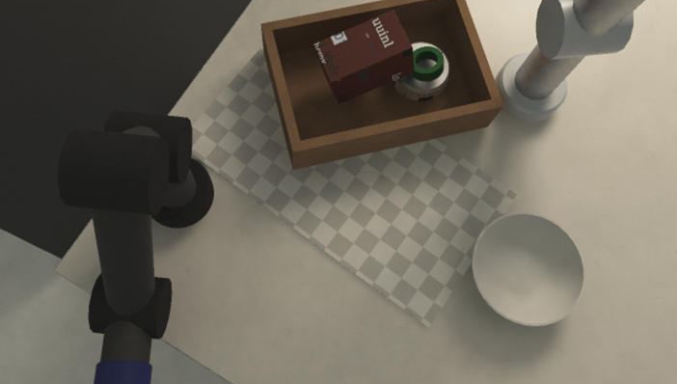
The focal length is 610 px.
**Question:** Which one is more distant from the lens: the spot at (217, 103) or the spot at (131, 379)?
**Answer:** I think the spot at (217, 103).

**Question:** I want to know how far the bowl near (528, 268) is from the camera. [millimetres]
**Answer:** Estimated at 866mm.

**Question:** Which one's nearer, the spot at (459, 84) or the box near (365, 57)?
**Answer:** The box near (365, 57), by the look of it.

